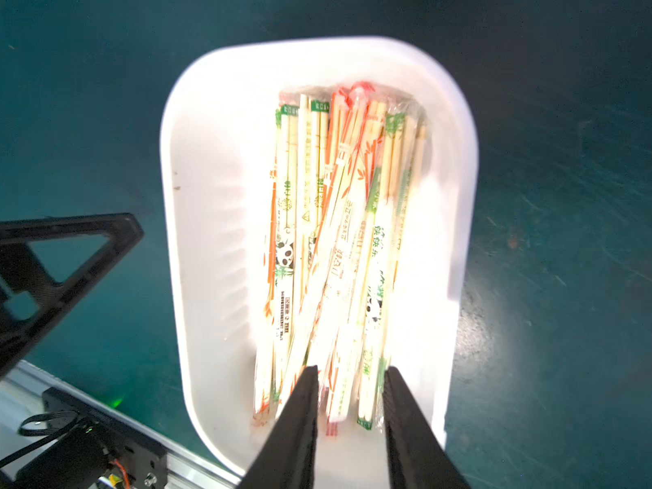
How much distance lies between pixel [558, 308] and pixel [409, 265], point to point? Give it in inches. 3.6 inches.
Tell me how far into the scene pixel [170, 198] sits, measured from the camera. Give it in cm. 16.2 centimeters.
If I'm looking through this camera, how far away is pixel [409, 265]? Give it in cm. 18.3 centimeters.
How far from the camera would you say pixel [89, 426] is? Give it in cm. 35.3 centimeters.
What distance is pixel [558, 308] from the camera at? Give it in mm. 160 millimeters.
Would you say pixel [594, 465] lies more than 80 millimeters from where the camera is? Yes.
